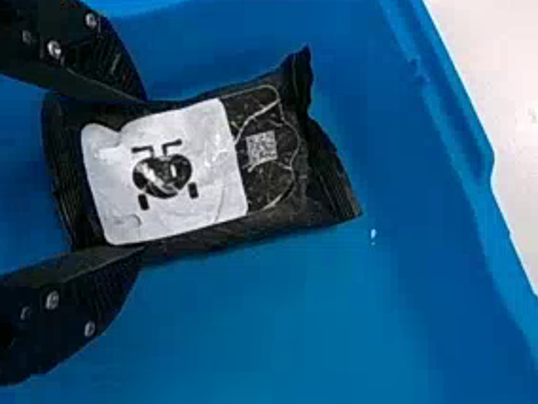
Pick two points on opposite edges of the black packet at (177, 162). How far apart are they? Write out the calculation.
Physical size: about 12.6 cm
Opposite edges: (54, 188), (323, 132)
Size in the image = sqrt((323 - 54)^2 + (188 - 132)^2) = 275 px
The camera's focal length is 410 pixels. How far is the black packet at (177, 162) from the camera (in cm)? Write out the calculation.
Depth = focal length * physical size / size in the image = 410 * 12.6 / 275 = 18.8 cm
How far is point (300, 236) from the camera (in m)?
0.221
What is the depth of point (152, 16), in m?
0.168
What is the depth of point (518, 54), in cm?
28.1
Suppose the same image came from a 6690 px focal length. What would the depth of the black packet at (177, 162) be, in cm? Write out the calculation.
Depth = focal length * physical size / size in the image = 6690 * 12.6 / 275 = 306.5 cm
